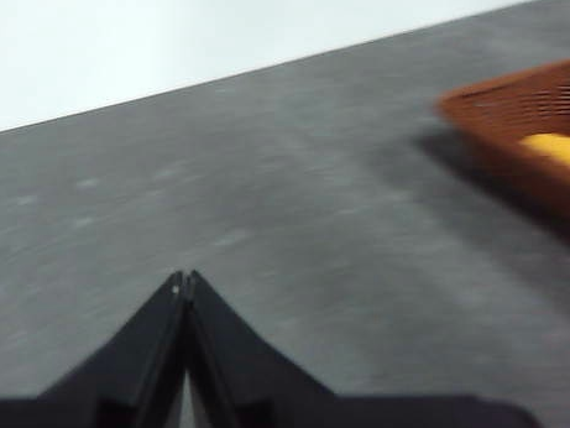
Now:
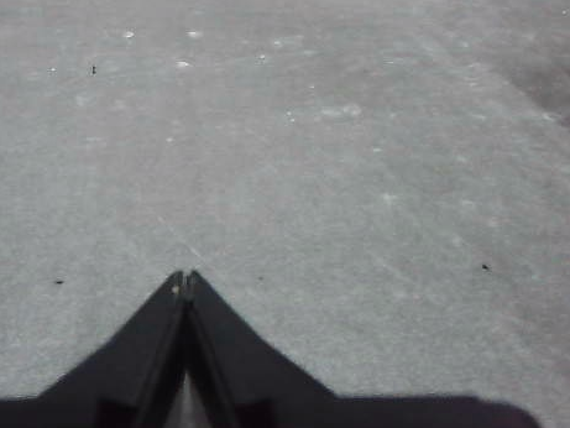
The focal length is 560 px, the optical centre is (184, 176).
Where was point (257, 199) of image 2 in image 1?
hidden
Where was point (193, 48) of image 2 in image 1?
[89, 201]
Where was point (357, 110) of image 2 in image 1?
[245, 233]
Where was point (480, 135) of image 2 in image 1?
[349, 231]
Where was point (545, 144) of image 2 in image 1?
[402, 225]
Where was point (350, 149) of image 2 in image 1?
[248, 277]
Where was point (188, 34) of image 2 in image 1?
[81, 184]
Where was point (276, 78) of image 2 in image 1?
[170, 214]
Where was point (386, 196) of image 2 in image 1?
[286, 320]
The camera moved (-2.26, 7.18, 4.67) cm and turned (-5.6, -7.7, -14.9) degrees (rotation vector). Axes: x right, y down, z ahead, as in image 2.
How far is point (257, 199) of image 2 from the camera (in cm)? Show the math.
Match in image 1: hidden, so can't triangulate
Depth ≈ 33.1 cm
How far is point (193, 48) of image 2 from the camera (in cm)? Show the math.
Match in image 1: (89, 201)
Lens distortion: small
With the camera's turn undone = (89, 201) rotated by (5.6, 7.7, 14.9) degrees = (168, 131)
Shift in y = 131 - 48 = 83 px
Pixels from centre = 131 - 176 = -45 px
Depth = (focal length · move down - pixels from centre · move ahead) / shift = (560 · 7.18 - (-45) · 4.67) / 83 = (4020.8 - (-210.15)) / 83 = 4230.95 / 83 = 51.0 cm
